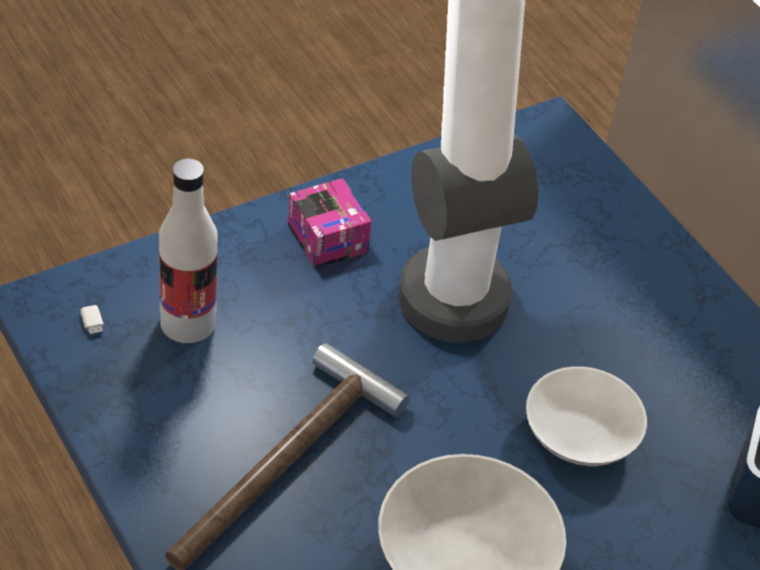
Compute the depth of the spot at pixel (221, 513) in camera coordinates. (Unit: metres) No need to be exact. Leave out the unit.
1.6
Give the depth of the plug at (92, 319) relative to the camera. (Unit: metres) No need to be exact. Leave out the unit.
1.8
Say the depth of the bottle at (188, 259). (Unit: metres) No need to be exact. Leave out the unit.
1.7
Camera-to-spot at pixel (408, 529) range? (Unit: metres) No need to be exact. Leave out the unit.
1.6
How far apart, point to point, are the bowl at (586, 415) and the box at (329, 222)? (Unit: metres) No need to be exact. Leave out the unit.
0.4
